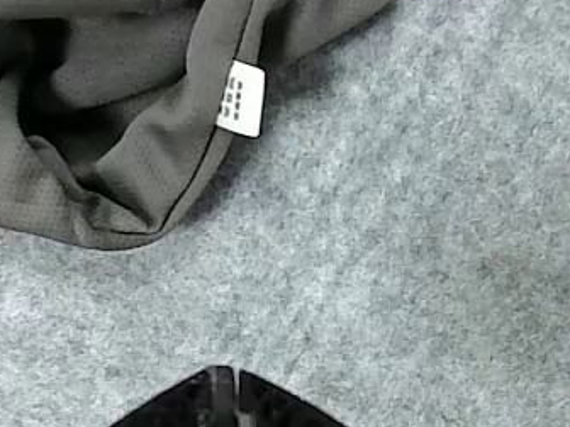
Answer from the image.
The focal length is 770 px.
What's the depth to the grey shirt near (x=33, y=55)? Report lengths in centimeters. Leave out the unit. 18.9
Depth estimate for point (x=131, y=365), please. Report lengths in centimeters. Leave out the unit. 21.2
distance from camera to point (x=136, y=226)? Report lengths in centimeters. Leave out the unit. 18.8
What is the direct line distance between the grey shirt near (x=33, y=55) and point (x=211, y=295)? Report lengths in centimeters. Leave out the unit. 7.6
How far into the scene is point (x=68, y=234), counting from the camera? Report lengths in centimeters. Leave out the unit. 18.0
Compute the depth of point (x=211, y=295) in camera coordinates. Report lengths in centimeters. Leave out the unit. 20.8
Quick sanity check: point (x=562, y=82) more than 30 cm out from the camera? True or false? false
